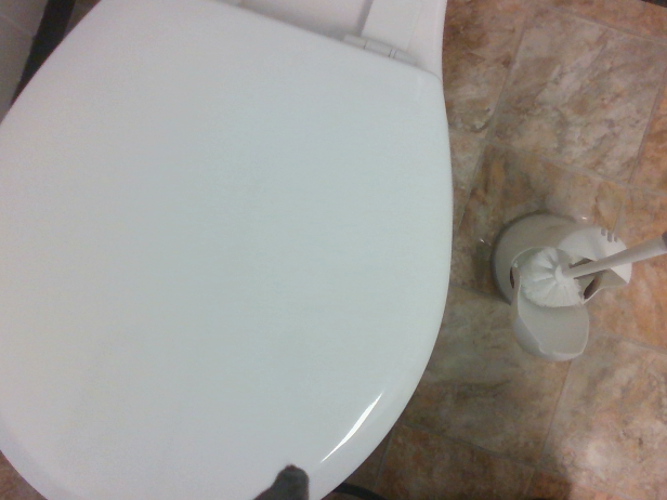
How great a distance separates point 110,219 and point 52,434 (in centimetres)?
15.0

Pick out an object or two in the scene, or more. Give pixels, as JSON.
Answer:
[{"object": "toilet brush", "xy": [557, 275]}]

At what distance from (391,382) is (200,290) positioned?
145 mm

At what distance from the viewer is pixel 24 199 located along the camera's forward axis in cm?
46.3

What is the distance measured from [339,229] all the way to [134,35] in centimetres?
20.9

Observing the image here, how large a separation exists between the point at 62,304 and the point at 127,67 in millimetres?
175

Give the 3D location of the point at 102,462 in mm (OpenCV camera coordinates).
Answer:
(-156, 143, 448)

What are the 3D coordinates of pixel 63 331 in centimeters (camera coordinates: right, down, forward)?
(-18.4, 5.6, 45.3)

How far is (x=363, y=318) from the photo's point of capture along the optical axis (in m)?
0.45

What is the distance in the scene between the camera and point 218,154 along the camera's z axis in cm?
46.4

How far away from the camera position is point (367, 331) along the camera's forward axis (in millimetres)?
447

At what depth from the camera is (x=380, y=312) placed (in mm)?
450

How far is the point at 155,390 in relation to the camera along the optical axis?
44.9cm

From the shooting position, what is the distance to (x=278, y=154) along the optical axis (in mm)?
463

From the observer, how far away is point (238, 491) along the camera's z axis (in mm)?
447
